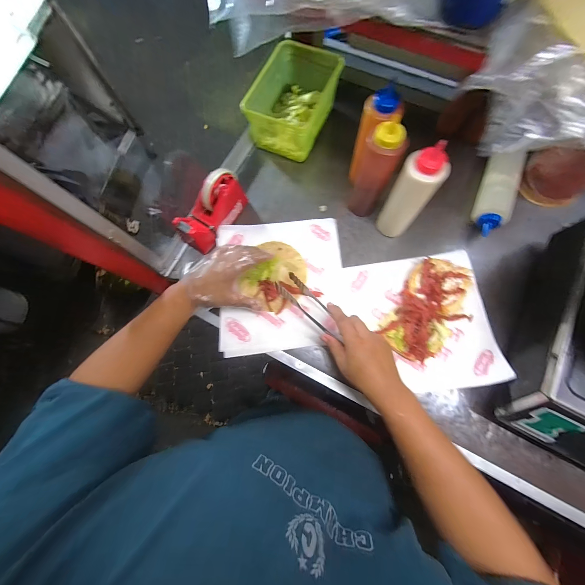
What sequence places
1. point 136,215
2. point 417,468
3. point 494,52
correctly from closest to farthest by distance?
point 494,52 → point 417,468 → point 136,215

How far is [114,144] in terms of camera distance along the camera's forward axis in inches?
61.87

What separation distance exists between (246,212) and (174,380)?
135.8 cm

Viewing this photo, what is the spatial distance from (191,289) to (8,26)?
4.494ft

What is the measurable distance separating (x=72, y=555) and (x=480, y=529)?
1.301ft

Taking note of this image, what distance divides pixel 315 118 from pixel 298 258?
31.0 centimetres

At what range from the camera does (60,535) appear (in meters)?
0.161

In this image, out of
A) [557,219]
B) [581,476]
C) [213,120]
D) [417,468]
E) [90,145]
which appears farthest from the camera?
[213,120]

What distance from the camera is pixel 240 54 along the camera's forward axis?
37.0cm

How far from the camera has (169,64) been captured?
1.618 metres

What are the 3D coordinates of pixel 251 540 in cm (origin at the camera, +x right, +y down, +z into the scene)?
(-3.0, 18.3, 18.5)

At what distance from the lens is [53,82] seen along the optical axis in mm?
1127

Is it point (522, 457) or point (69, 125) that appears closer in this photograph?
point (522, 457)

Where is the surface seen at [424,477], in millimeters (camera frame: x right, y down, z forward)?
(169, 238, 321)

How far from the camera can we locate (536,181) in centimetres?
52.5

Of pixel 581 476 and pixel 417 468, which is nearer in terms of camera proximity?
pixel 417 468

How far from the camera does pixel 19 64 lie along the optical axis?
925 millimetres

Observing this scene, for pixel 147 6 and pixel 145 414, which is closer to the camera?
pixel 145 414

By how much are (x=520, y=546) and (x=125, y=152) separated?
2.296 meters

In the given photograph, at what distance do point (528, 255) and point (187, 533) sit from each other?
26.90 inches

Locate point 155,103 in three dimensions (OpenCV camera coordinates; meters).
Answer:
(-0.927, -1.281, 1.700)

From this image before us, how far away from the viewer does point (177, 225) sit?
1.573 feet

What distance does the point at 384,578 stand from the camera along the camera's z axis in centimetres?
20.0
